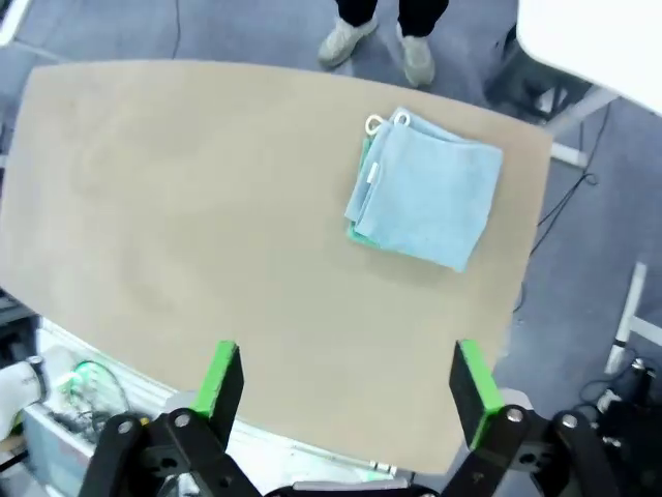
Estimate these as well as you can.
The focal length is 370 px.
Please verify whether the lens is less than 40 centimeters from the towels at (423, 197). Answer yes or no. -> No.
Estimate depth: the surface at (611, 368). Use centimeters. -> 129.6
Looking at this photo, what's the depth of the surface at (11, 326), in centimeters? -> 168.5
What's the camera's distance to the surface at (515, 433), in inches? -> 3.3
